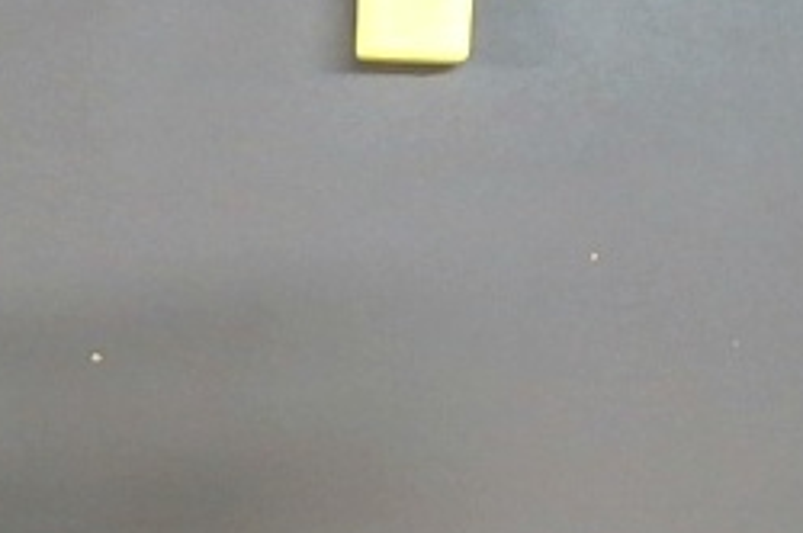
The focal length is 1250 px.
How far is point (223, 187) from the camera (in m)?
0.592
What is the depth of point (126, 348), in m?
0.604
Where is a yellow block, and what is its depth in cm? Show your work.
Pixel: (412, 4)
Opposite edges: (355, 2), (474, 6)
Size in pixels = √((474 - 355)² + (6 - 2)²) = 119 px
Actual size ≈ 5.1 cm
Depth = focal length · actual size / size in pixels = 1250 · 5.1 / 119 = 53.6 cm
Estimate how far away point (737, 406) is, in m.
0.605
